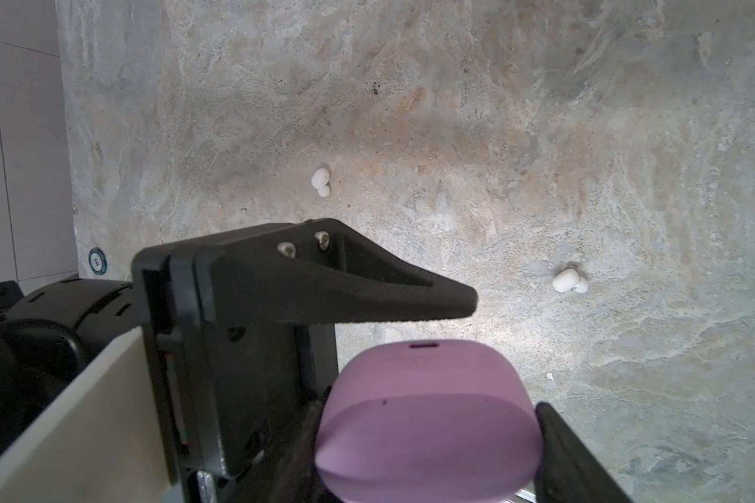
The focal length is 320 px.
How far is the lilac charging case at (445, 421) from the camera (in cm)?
7.8
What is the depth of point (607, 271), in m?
0.268
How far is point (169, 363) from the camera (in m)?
0.106
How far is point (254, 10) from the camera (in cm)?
34.9
